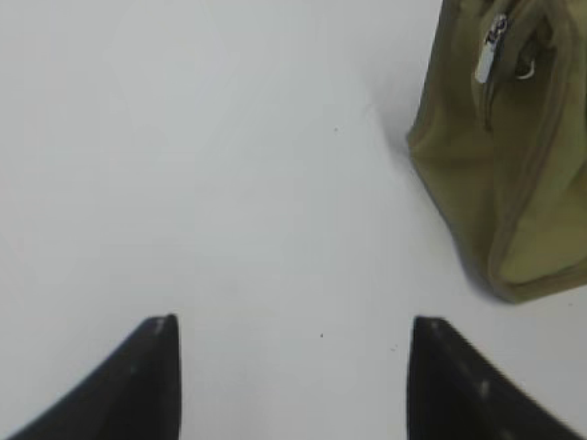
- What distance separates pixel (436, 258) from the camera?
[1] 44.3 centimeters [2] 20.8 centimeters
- 1
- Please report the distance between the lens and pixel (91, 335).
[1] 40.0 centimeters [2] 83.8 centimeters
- 1
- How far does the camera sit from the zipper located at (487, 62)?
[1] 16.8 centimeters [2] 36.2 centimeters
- 2
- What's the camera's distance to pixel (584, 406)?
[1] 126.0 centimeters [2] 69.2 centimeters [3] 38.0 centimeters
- 3
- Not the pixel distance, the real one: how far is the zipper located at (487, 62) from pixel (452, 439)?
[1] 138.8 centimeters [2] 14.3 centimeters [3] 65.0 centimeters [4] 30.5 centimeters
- 4
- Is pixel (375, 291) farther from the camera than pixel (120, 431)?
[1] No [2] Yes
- 2
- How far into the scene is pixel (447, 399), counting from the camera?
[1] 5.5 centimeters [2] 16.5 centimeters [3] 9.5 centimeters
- 3
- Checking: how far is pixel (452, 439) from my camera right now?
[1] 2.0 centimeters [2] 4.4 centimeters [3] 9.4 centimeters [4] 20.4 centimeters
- 3
